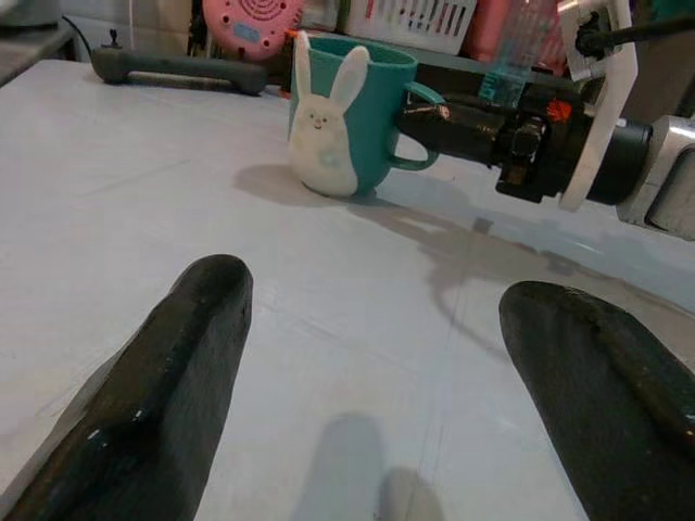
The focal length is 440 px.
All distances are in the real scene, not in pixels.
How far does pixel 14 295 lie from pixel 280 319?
0.102 metres

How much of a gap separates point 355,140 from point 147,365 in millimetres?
243

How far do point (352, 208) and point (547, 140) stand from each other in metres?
0.126

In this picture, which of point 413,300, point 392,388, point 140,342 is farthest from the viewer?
point 413,300

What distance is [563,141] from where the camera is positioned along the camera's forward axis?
0.238 m

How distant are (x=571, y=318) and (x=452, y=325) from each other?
12.5 cm

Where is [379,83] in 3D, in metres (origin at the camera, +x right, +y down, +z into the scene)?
(0.017, -0.106, 0.264)

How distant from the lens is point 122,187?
0.880 ft

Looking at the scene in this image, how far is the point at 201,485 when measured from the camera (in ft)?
0.243

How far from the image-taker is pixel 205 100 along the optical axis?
1.683ft

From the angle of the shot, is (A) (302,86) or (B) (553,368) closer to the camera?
(B) (553,368)

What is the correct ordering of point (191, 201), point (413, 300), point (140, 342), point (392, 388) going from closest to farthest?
point (140, 342) < point (392, 388) < point (413, 300) < point (191, 201)

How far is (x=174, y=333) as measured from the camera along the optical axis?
6.7cm

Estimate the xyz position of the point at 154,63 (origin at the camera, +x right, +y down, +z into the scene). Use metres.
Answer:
(-0.233, -0.232, 0.519)

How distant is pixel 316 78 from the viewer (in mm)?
270

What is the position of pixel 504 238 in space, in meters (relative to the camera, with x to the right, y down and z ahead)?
(0.106, -0.015, 0.306)

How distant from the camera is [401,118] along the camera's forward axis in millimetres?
281

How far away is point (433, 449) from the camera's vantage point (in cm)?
14.2

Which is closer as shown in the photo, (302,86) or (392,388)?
(392,388)

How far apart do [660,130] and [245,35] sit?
0.532m

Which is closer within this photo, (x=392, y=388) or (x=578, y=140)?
(x=392, y=388)

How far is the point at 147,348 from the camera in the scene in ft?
0.211

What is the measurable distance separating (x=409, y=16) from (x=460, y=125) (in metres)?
0.538
